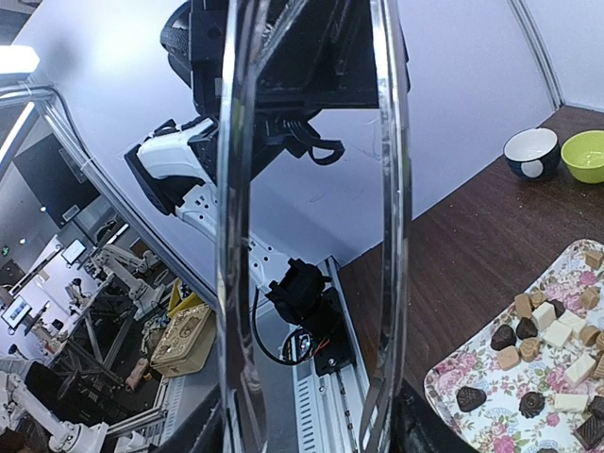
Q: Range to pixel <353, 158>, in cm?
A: It's 65.5 centimeters away.
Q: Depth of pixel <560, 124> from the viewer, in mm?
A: The camera is 541 millimeters from pixel <560, 124>.
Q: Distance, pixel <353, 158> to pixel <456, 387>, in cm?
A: The distance is about 47.9 centimeters.
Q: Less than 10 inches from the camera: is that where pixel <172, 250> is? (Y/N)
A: N
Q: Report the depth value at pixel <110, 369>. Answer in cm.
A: Looks like 283.8 centimeters.
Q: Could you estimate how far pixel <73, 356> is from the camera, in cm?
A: Pixel <73, 356> sits about 249.3 centimeters away.
